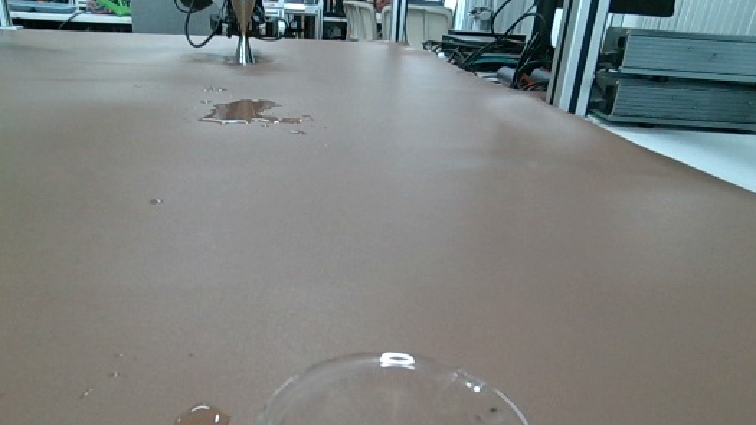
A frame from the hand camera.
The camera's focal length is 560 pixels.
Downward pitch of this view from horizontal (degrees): 20°
